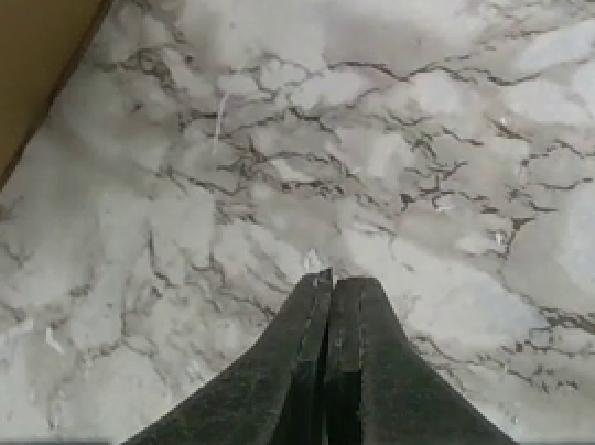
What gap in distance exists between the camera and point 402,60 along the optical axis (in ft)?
0.940

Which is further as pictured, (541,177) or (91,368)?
(91,368)

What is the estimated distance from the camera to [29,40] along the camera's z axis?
0.390 metres

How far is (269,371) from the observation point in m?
0.099

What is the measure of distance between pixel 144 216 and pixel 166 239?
0.019 metres

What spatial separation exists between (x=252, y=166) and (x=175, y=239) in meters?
0.048

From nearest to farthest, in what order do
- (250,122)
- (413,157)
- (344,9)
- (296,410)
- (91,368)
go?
(296,410) → (413,157) → (344,9) → (250,122) → (91,368)

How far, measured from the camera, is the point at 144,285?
36.1 centimetres

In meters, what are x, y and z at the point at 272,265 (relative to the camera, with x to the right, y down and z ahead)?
(-0.009, 0.015, 0.312)

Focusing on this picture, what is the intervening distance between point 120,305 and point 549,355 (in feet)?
0.648

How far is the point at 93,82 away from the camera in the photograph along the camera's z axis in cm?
41.3

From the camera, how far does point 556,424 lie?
0.752 ft

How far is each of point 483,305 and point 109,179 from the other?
201 millimetres

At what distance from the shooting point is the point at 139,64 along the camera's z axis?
390mm

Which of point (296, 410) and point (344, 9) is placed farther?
point (344, 9)

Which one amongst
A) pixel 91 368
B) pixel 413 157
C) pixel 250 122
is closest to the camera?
pixel 413 157

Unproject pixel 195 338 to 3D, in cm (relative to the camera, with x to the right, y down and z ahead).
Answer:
(-3.8, 4.3, 33.5)

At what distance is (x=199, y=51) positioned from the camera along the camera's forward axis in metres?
0.363

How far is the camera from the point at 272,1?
0.336 metres

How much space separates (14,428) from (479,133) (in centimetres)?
26.5

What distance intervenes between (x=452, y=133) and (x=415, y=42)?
1.44 inches

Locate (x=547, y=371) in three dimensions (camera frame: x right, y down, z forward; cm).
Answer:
(6.8, 4.1, 23.3)

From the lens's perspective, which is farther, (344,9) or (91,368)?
(91,368)
